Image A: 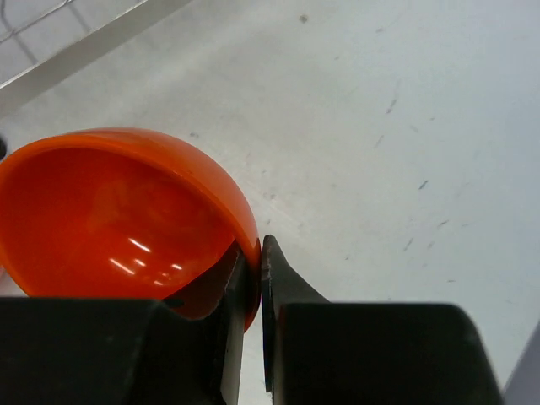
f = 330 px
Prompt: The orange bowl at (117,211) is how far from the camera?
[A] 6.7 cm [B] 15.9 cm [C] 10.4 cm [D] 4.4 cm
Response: B

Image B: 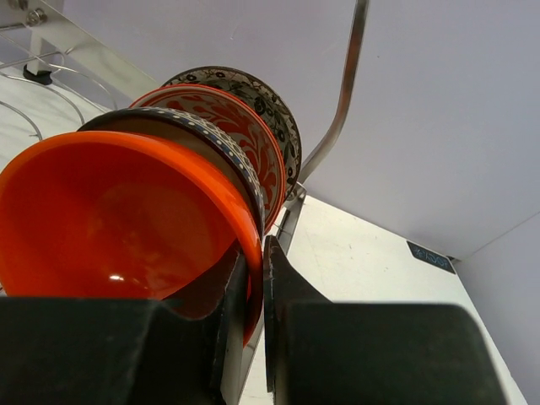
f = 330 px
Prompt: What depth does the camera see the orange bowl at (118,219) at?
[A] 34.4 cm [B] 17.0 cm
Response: B

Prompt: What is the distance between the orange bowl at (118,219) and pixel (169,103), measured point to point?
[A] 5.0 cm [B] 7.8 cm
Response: B

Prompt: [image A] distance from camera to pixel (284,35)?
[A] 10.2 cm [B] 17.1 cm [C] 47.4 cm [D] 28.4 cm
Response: D

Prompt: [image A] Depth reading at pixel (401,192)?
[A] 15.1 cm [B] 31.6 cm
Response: B

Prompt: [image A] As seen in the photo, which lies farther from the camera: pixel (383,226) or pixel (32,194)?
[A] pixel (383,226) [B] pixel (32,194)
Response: A

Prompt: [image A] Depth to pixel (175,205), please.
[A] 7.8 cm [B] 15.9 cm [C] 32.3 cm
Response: B

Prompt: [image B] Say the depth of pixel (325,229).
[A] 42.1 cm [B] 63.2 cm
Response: A

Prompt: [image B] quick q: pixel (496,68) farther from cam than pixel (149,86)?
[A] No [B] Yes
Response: B

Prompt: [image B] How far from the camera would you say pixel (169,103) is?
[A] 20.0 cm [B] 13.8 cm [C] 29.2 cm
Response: A

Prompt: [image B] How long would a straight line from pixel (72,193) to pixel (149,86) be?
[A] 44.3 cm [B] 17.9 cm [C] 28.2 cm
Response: B

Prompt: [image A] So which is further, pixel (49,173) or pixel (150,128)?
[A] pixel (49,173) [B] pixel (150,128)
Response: B

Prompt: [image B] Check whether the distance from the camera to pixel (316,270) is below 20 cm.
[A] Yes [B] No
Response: B

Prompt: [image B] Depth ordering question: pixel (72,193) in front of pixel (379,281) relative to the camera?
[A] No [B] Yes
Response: B

